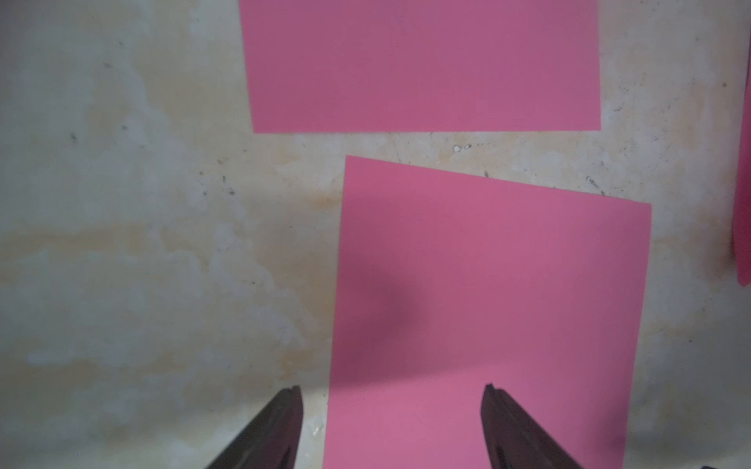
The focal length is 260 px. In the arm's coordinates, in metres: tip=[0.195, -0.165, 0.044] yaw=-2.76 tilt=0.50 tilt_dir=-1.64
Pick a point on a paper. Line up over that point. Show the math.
Paper: at (491, 280)
Where the gripper would land: (365, 353)
Gap right in the picture ≈ 0.067 m
Gap up in the picture ≈ 0.031 m
Picture right, in the arm's axes = (cos(yaw), sin(yaw)) = (cos(-2.76), sin(-2.76)) = (-0.928, -0.372)
Picture up, in the arm's axes = (-sin(yaw), cos(yaw)) = (0.372, -0.928)
Move = gap right * picture right + gap up * picture up = 0.067 * (-0.928, -0.372) + 0.031 * (0.372, -0.928) = (-0.051, -0.054) m
Target = tip + move = (0.195, -0.165) + (-0.051, -0.054) = (0.144, -0.219) m
Distance to move = sqrt((-0.051)^2 + (-0.054)^2) = 0.074 m
Lined up already (within 0.02 m)? 0.074 >= 0.02, so no
